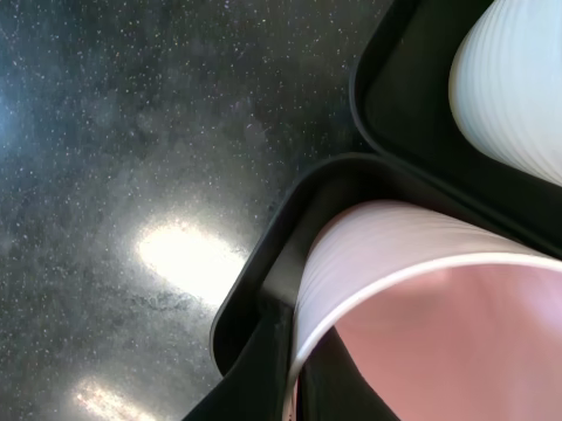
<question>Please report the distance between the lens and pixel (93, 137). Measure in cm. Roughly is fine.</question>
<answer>Estimated at 15 cm.</answer>
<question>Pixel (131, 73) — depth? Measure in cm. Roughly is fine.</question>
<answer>Roughly 15 cm from the viewpoint.</answer>
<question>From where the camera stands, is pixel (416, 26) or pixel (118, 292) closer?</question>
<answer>It's pixel (416, 26).</answer>
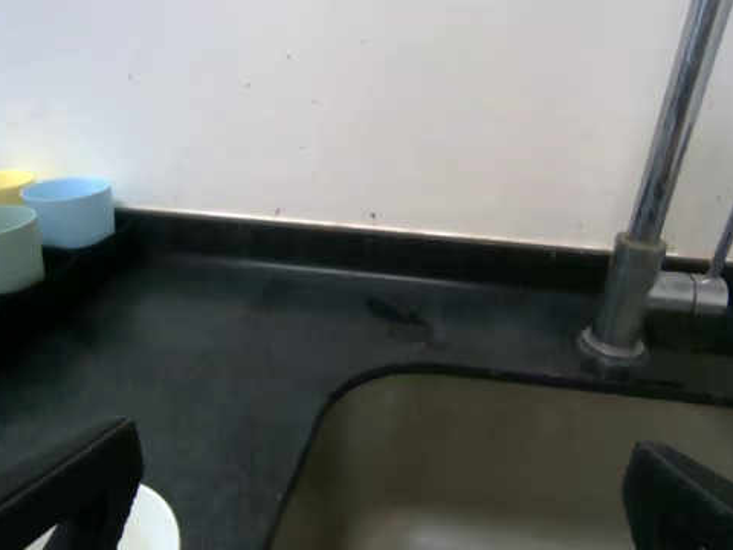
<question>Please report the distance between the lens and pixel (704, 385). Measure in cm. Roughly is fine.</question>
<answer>Estimated at 37 cm.</answer>
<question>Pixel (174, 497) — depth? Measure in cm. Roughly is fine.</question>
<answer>Roughly 28 cm from the viewpoint.</answer>
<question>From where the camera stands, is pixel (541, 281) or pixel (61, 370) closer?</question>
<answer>It's pixel (61, 370).</answer>
